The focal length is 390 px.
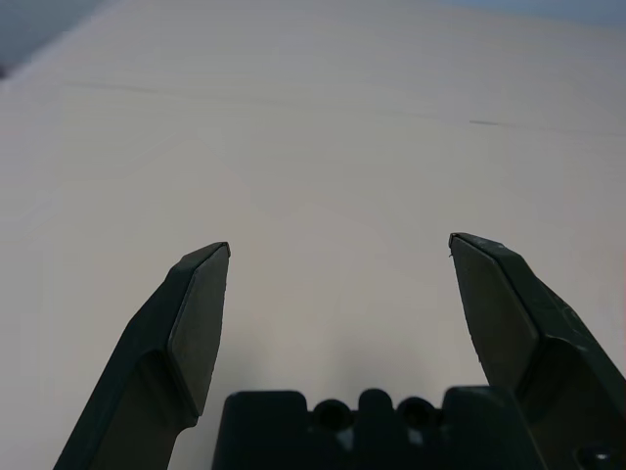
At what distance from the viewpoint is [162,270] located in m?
0.232

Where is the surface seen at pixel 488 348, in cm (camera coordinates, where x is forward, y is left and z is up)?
(9.9, -4.4, -2.8)

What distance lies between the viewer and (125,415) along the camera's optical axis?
0.070 metres

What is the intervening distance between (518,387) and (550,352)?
0.012 meters

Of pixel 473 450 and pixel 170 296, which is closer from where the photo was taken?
pixel 473 450

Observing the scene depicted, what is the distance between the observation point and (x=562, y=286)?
26.0cm

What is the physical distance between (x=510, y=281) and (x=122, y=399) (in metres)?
0.084

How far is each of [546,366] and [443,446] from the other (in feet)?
0.109

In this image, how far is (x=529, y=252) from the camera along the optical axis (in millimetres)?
278

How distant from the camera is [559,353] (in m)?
0.076

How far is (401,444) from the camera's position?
0.199 feet

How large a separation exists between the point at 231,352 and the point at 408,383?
0.309ft

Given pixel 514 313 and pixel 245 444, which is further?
pixel 514 313

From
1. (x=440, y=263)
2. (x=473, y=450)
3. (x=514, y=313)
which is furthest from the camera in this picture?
(x=440, y=263)

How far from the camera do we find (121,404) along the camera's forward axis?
0.225ft

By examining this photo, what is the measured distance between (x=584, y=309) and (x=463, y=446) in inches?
9.44

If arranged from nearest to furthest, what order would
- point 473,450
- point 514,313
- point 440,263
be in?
point 473,450, point 514,313, point 440,263

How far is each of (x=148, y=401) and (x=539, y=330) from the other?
80 millimetres

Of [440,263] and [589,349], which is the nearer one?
[589,349]

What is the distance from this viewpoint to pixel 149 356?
7.7 centimetres

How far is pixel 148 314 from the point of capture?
0.084m

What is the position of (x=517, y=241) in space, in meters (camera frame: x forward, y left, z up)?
(0.285, -0.150, -0.002)

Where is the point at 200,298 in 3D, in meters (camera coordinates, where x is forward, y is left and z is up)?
(0.098, 0.029, -0.015)
